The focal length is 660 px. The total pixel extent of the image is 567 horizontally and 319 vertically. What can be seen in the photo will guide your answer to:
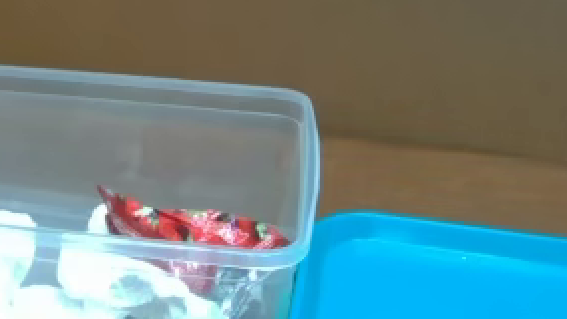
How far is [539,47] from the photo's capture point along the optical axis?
576 millimetres

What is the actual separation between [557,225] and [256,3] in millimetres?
309

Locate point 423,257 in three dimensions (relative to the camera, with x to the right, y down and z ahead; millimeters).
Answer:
(93, 67, 451)

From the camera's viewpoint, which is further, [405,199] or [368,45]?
[368,45]

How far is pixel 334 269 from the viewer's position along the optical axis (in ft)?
1.402

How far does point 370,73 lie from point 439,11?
77mm

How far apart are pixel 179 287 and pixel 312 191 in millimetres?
74

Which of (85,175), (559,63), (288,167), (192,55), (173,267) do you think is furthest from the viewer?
(192,55)

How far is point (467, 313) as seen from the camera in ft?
1.312

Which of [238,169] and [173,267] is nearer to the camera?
[173,267]

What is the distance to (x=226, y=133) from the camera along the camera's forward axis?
0.416 m

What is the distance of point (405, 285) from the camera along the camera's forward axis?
0.420m

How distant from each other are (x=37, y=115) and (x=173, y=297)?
194 mm

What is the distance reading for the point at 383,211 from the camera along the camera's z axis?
50.8 centimetres

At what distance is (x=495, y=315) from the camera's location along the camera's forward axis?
0.401m

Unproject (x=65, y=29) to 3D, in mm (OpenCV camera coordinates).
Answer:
(-217, -130, 637)

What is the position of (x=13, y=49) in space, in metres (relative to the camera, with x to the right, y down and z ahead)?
(-0.282, -0.115, 0.660)

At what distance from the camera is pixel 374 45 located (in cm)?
59.5

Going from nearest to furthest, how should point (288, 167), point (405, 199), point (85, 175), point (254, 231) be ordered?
point (254, 231)
point (288, 167)
point (85, 175)
point (405, 199)

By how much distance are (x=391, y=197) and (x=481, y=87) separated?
0.474 ft

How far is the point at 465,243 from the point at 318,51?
0.760 ft

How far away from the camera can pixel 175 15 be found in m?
0.611
